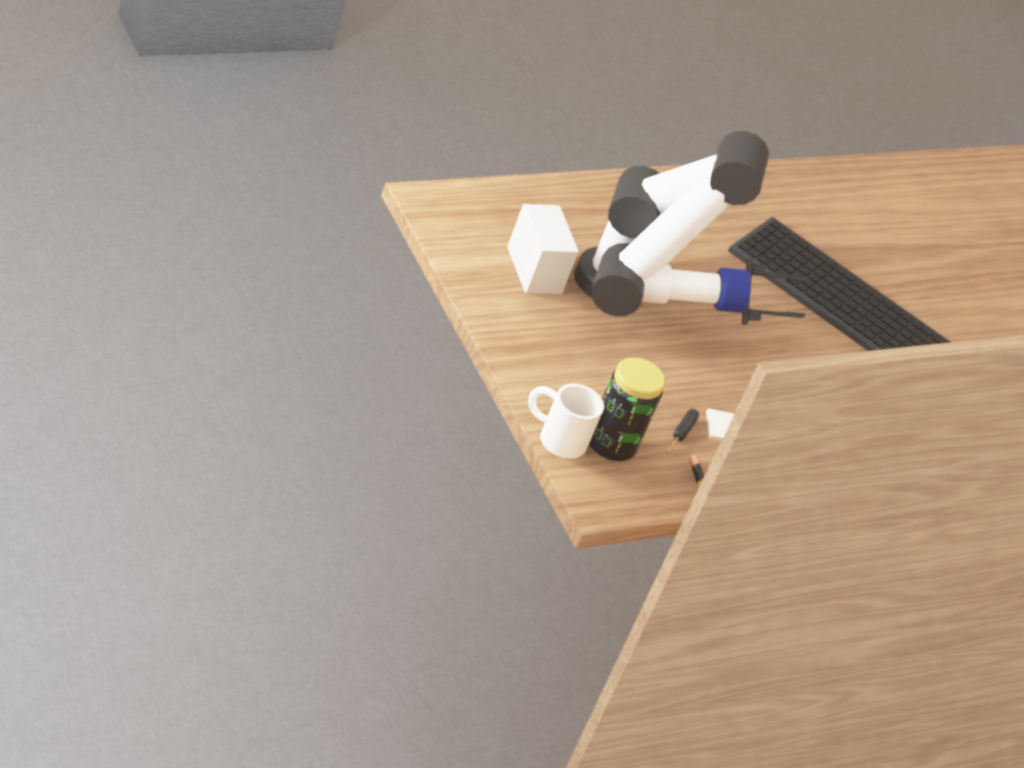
**distance from camera to the point at (828, 257), in m?**
4.24 meters, roughly.

**What's the camera's distance to the point at (508, 441), in m?**
That's 4.87 meters.

**Tell me the distance from the viewpoint to the mug seen at (568, 419). Use m.**
3.70 meters or so.

**Does the keyboard seen at (833, 290) sit beyond the 10 meters mark from the camera? Write 1 for yes and 0 for no.**
0

